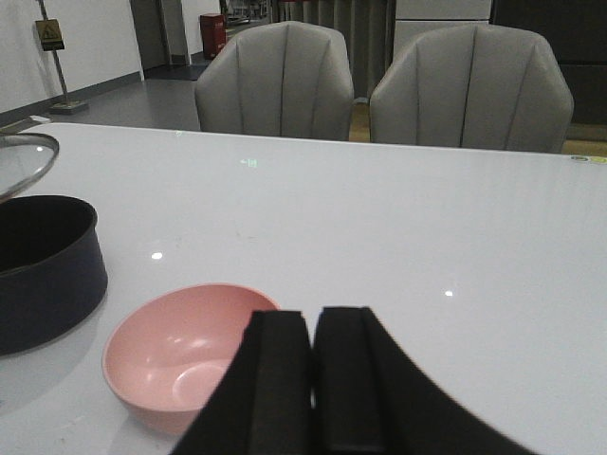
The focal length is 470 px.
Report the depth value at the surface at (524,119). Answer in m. Estimated at 1.157 metres.
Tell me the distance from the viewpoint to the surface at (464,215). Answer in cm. Estimated at 63.5 centimetres.
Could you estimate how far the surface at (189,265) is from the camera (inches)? That's 21.5 inches.
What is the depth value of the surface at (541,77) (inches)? Estimated at 44.0 inches.
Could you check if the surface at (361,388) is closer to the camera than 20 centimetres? yes
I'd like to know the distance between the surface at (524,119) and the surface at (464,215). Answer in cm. Looks like 66.1 centimetres.
